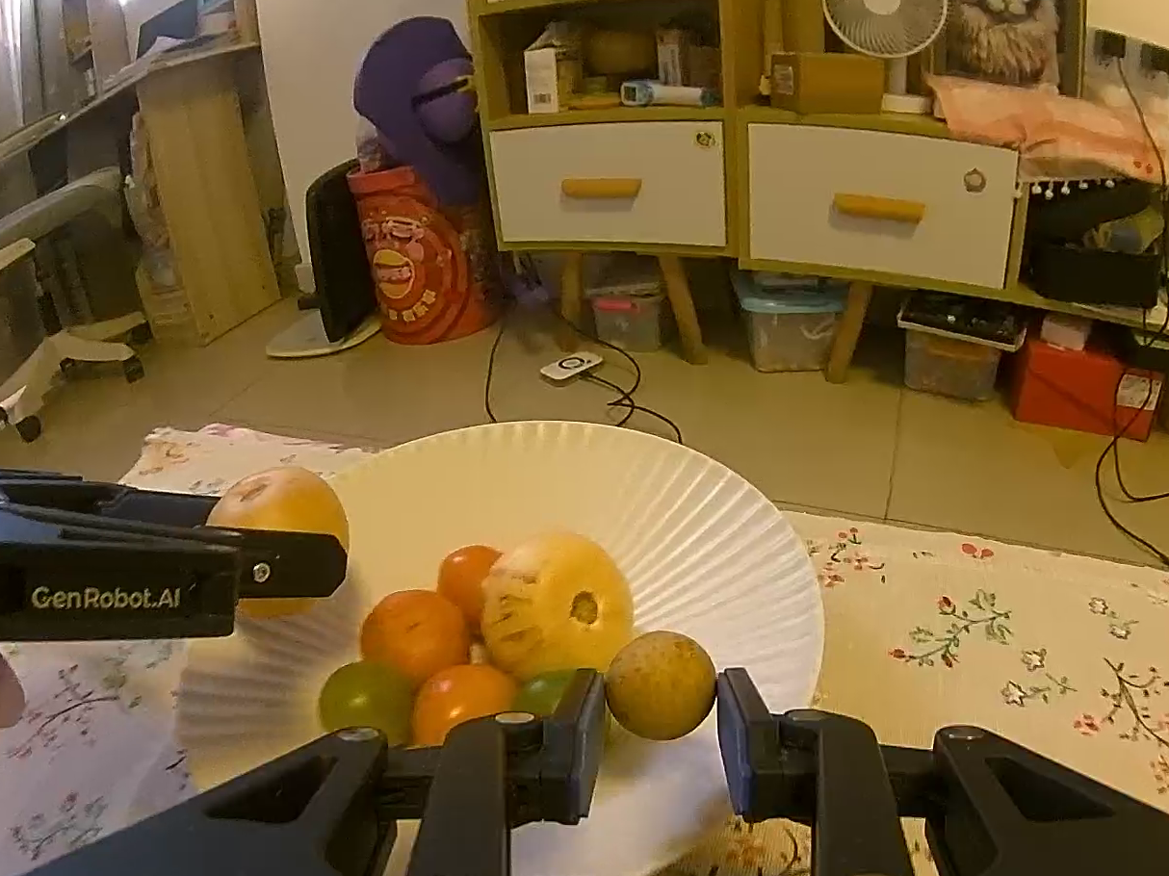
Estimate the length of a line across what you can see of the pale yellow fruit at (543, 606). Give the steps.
True size ≈ 4.8 cm
Edge pixels: (481, 617), (630, 592)
Size in pixels = √((630 - 481)² + (617 - 592)²) = 151 px
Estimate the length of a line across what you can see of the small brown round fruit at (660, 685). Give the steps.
True size ≈ 2.2 cm
Edge pixels: (660, 631), (660, 740)
Size in pixels = 740 - 631 = 109 px
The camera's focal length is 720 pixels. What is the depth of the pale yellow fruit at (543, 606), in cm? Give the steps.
Distance from the camera = focal length × true size / size in pixels = 720 × 4.8 / 151 = 22.9 cm
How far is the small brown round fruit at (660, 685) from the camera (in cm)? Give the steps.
Distance from the camera = focal length × true size / size in pixels = 720 × 2.2 / 109 = 14.5 cm
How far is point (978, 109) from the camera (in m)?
0.758
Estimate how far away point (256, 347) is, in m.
1.391
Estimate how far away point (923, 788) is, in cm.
8.6
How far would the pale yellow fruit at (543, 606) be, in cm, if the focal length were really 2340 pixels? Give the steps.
Distance from the camera = focal length × true size / size in pixels = 2340 × 4.8 / 151 = 74.4 cm
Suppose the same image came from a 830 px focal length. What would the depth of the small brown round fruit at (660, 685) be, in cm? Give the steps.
Distance from the camera = focal length × true size / size in pixels = 830 × 2.2 / 109 = 16.8 cm
